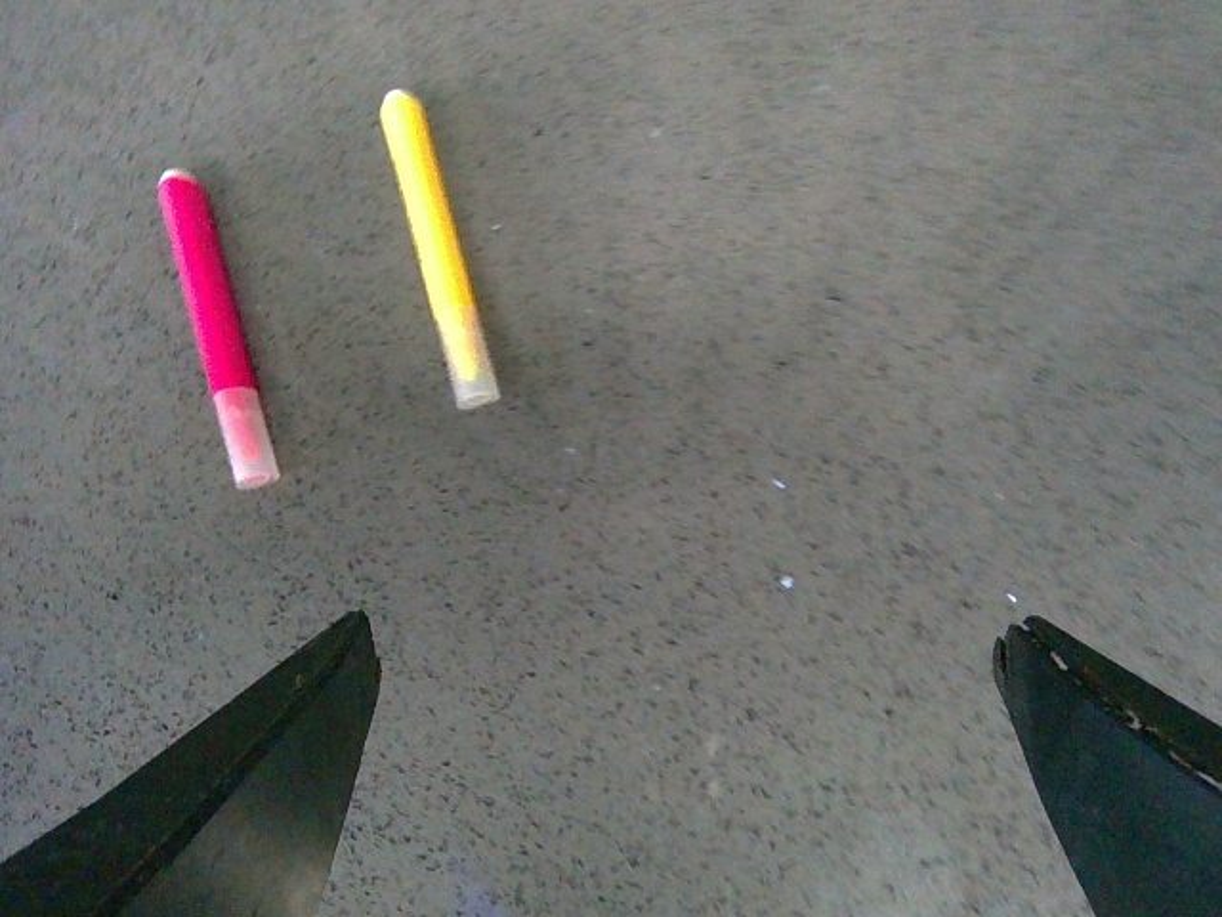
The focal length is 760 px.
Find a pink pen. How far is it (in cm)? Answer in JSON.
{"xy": [184, 201], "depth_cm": 29.2}
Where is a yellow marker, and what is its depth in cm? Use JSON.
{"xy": [405, 125], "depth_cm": 29.2}
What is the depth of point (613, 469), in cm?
26.8
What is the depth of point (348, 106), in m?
0.307
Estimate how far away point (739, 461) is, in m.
0.265
